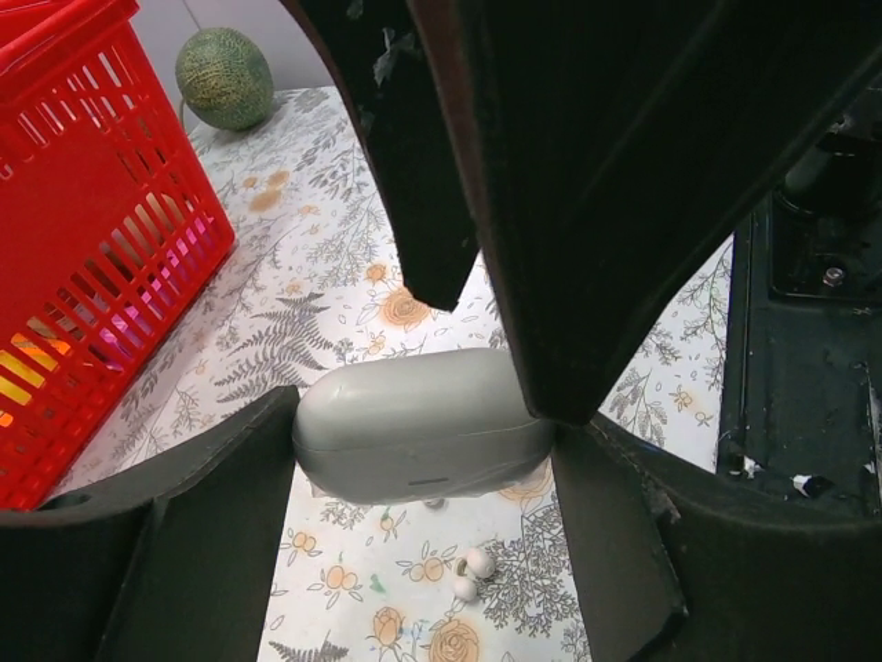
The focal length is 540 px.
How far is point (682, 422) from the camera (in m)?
0.324
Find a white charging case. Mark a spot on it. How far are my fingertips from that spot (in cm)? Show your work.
Where the fingertips would meet: pixel (425, 401), depth ≈ 14.9 cm
White charging case: pixel (427, 426), depth ≈ 12.6 cm
Forward = object depth − fingertip depth = 12.6 − 14.9 = -2.3 cm
Right of the fingertips ≈ 0.1 cm
Down from the fingertips ≈ 0.3 cm
Distance = √(forward² + right² + down²) = √((-2.3)² + 0.1² + 0.3²) = 2.3 cm
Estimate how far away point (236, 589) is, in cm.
10.1
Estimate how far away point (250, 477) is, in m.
0.108
